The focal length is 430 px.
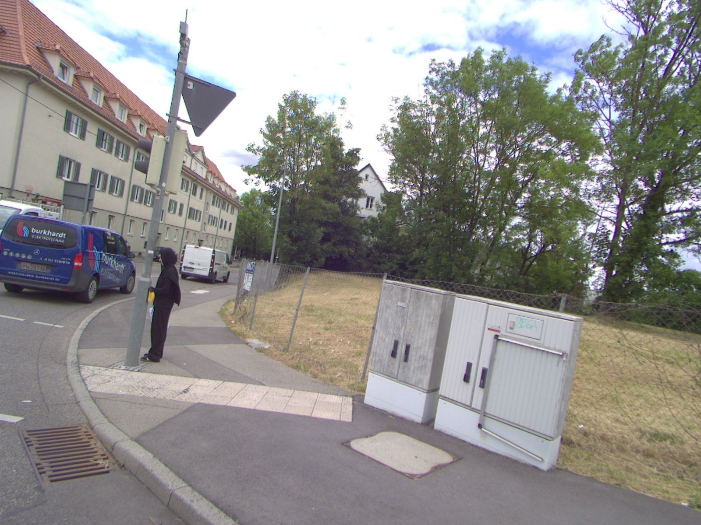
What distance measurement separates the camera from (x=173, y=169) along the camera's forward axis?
5.82m

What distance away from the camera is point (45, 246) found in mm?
9195

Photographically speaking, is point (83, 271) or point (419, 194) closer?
point (83, 271)

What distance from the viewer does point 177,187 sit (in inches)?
233

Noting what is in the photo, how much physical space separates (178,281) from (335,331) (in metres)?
4.44

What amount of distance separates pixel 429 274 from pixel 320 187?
962 centimetres

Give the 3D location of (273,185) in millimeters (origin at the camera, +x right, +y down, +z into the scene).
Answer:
(-5078, -4852, 28342)

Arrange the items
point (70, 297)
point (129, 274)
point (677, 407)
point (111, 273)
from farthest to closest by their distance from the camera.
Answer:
1. point (129, 274)
2. point (111, 273)
3. point (70, 297)
4. point (677, 407)

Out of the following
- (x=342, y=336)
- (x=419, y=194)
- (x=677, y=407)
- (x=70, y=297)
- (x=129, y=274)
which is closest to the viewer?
(x=677, y=407)

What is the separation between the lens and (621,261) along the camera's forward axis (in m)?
17.9

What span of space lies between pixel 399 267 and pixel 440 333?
2965 cm

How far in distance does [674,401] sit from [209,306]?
11.1 meters

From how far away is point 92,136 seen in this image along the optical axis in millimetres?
30021

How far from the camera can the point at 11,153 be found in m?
22.8

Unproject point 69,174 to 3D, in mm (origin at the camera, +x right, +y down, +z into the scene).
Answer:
(-18964, -5680, 28418)

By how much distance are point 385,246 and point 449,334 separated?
29.7 m

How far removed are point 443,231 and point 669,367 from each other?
1851cm

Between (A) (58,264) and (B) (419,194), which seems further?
(B) (419,194)

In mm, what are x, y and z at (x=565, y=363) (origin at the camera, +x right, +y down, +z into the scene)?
(1855, 846, 3806)

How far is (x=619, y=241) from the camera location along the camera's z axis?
17223mm

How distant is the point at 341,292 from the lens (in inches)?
902

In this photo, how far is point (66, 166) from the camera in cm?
2796

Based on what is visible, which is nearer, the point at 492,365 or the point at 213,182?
the point at 492,365
